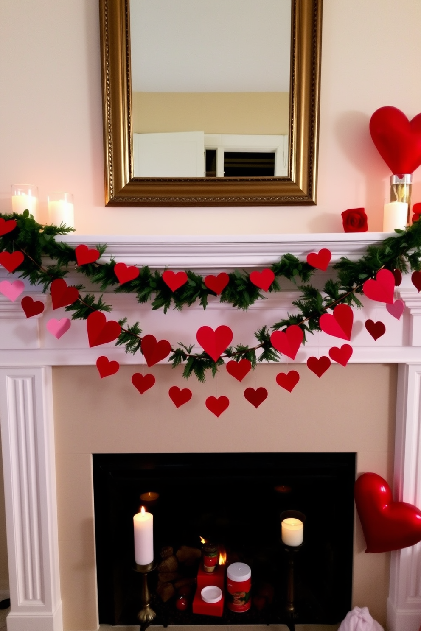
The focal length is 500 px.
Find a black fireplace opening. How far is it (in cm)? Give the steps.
Location: (230, 525)
Edge pixels: (96, 531), (352, 534)
Span in pixels = √((352 − 96)² + (534 − 531)²) = 256 px
Physical span ≈ 84.6 cm
Depth = focal length × physical span ÷ span in pixels = 500 × 84.6 ÷ 256 = 165.2 cm
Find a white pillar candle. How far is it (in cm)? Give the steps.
Location: (143, 537)
Edge pixels: (142, 506), (144, 565)
Span in pixels = √((144 − 142)² + (565 − 506)²) = 59 px
Physical span ≈ 18.0 cm
Depth = focal length × physical span ÷ span in pixels = 500 × 18.0 ÷ 59 = 152.5 cm
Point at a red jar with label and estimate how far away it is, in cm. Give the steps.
Location: (238, 587)
Edge pixels: (238, 563), (238, 612)
Span in pixels = 612 − 563 = 49 px
Physical span ≈ 16.1 cm
Depth = focal length × physical span ÷ span in pixels = 500 × 16.1 ÷ 49 = 164.3 cm
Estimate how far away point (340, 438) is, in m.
1.586
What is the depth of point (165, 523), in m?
1.702
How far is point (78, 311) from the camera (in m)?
1.404
